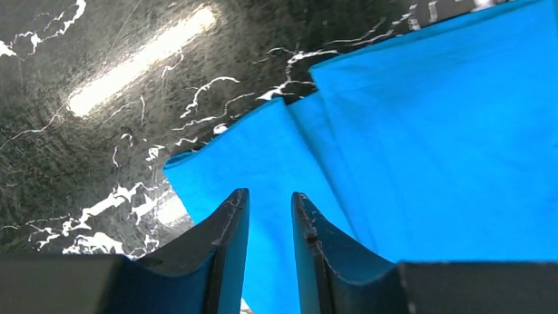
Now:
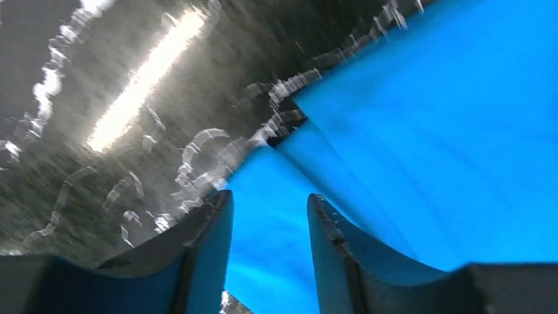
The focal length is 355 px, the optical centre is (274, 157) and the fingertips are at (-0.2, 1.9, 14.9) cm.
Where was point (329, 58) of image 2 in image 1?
[349, 45]
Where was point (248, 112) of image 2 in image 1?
[265, 71]
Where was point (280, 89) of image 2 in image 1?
[300, 59]
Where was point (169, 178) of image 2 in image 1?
[175, 112]
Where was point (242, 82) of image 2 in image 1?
[268, 42]
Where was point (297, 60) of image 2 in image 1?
[320, 36]
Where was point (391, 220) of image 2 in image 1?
[362, 204]
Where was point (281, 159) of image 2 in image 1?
[287, 118]
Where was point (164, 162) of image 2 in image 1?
[176, 96]
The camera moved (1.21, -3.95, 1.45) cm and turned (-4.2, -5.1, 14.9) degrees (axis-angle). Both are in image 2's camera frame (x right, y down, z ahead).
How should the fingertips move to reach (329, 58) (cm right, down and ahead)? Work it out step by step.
Match in image 1: (349, 45)
Lens distortion: small
Without the rotation = (349, 45) rotated by (4.2, 5.1, -14.9) degrees = (348, -7)
Parallax in y = -7 - 58 = -65 px
Pixels from centre = -7 - 157 = -164 px
Depth = (focal length * move down - pixels from centre * move ahead) / parallax = (355 * (-3.95) - (-164) * 1.45) / (-65) = (-1402.25 - (-237.8)) / (-65) = -1164.45 / (-65) = 17.9 cm
Right of the camera = (x - centre x) * depth / focal length = (329 - 274) * 17.9 / 355 = 2.8 cm
Down from the camera = (y - centre y) * depth / focal length = (58 - 157) * 17.9 / 355 = -5.0 cm
From the fingertips = (right, down, depth) - fingertips = (2.8, -5.0, 17.9) - (-0.2, 1.9, 14.9) = (3.0, -6.9, 3.0) cm
Between the fingers? no
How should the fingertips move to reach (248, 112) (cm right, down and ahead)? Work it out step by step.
Match in image 1: (265, 71)
Lens distortion: small
Without the rotation = (265, 71) rotated by (4.2, 5.1, -14.9) degrees = (271, 45)
Parallax in y = 45 - 112 = -67 px
Pixels from centre = 45 - 157 = -112 px
Depth = (focal length * move down - pixels from centre * move ahead) / parallax = (355 * (-3.95) - (-112) * 1.45) / (-67) = (-1402.25 - (-162.4)) / (-67) = -1239.85 / (-67) = 18.5 cm
Right of the camera = (x - centre x) * depth / focal length = (248 - 274) * 18.5 / 355 = -1.4 cm
Down from the camera = (y - centre y) * depth / focal length = (112 - 157) * 18.5 / 355 = -2.3 cm
From the fingertips = (right, down, depth) - fingertips = (-1.4, -2.3, 18.5) - (-0.2, 1.9, 14.9) = (-1.2, -4.2, 3.6) cm
Between the fingers? no
